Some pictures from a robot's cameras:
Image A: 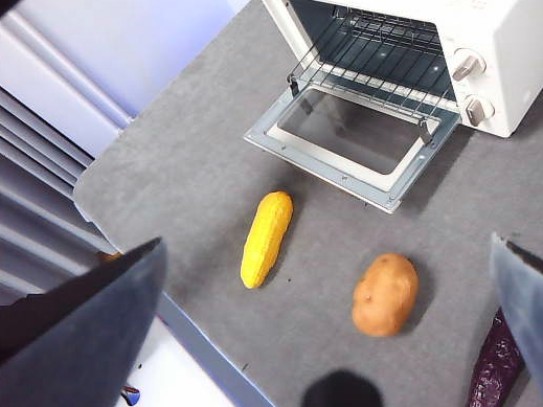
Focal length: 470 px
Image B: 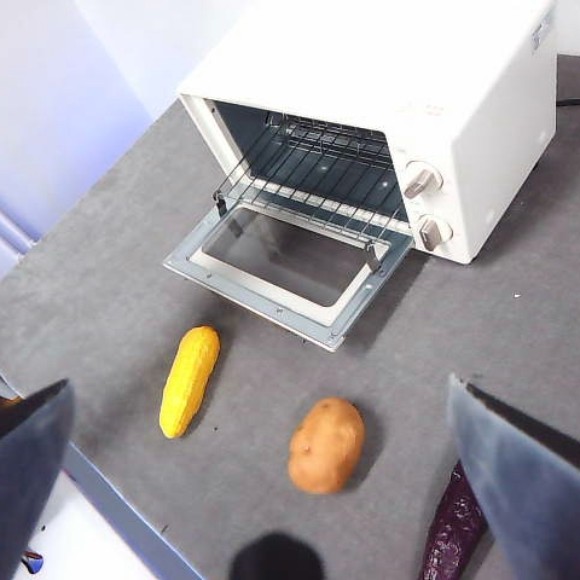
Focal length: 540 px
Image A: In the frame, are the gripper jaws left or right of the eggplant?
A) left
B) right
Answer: A
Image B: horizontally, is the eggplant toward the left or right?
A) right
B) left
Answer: A
